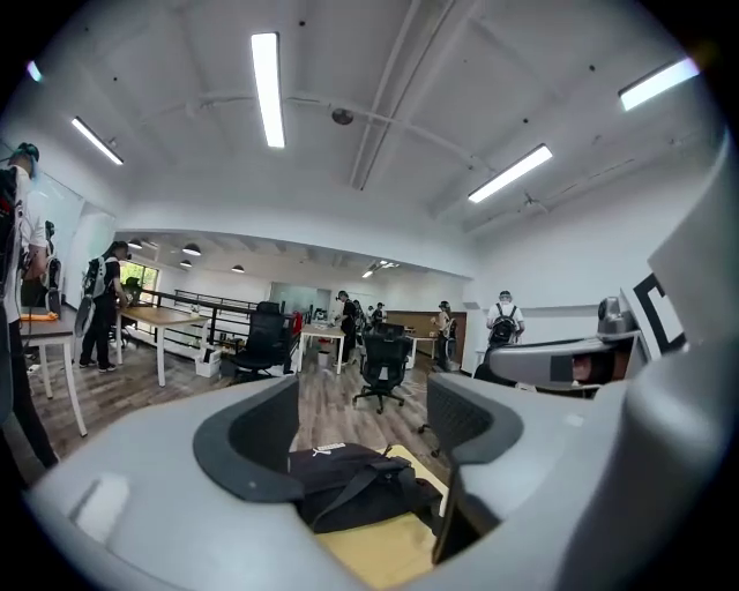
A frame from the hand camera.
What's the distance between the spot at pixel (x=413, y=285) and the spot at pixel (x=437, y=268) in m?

2.64 m.

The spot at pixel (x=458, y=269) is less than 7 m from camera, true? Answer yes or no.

Yes.

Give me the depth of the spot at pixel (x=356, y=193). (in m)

3.09 m.

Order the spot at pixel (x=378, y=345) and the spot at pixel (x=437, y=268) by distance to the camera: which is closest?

The spot at pixel (x=378, y=345).

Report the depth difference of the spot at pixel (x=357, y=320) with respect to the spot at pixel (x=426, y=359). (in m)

-1.13 m.

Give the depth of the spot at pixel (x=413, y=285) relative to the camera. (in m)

6.01 m.

